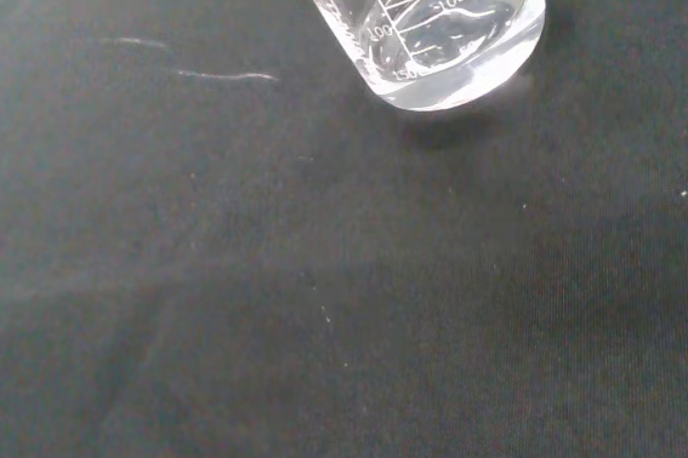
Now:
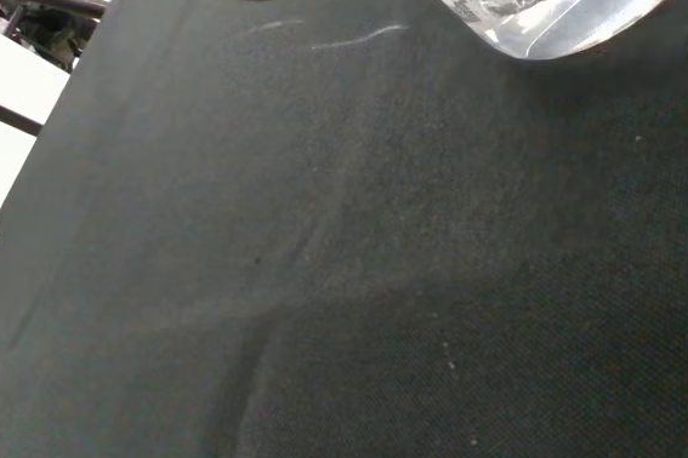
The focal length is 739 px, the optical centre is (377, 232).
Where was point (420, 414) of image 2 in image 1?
[304, 352]
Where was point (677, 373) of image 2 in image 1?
[473, 321]
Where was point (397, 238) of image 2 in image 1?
[278, 235]
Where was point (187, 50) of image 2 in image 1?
[17, 41]
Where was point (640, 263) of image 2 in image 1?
[453, 261]
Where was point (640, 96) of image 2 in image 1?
[454, 162]
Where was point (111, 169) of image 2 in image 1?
out of view
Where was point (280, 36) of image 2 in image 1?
[141, 55]
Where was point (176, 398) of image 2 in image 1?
[55, 352]
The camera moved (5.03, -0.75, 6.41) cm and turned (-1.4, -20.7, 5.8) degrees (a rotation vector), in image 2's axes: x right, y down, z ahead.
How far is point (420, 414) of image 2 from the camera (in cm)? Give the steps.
In image 1: (304, 352)
Lens distortion: small
Corrected for the turn = (304, 352) rotated by (1.4, 20.7, -5.8) degrees = (587, 330)
Parallax in x = 587 - 420 = 167 px
Pixels from centre = 587 - 377 = 210 px
Depth = (focal length × move right - pixels from centre × move ahead) / parallax = (739 × 5.03 - 210 × 6.41) / 167 = (3717.17 - 1346.1) / 167 = 2371.07 / 167 = 14.2 cm
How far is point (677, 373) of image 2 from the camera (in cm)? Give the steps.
In image 1: (473, 321)
Lens distortion: small
Corrected for the turn = (473, 321) rotated by (1.4, 20.7, -5.8) degrees = (780, 286)
Parallax in x = 780 - 677 = 103 px
Pixels from centre = 780 - 377 = 403 px
Depth = (focal length × move right - pixels from centre × move ahead) / parallax = (739 × 5.03 - 403 × 6.41) / 103 = (3717.17 - 2583.23) / 103 = 1133.94 / 103 = 11.0 cm
